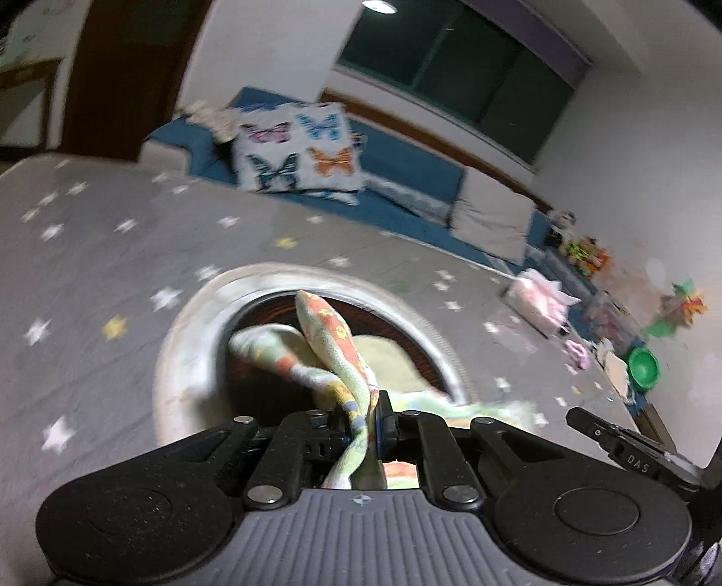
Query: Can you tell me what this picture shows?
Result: A black gripper holds a colorful patterned cloth above a table covered in a starry grey cloth, with a blue sofa and cushions behind it.
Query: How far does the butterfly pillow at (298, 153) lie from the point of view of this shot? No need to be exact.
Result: about 1.3 metres
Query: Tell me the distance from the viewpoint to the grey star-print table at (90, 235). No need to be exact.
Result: about 0.3 metres
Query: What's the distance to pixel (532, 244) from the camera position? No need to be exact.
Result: about 2.2 metres
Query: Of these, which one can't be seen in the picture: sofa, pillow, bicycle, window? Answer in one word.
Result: Bicycle
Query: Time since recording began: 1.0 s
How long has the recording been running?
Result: The recording has been running for 1.0 s.
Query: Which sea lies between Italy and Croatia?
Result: The Adriatic Sea
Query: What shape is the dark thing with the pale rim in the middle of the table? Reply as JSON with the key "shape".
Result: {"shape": "round"}
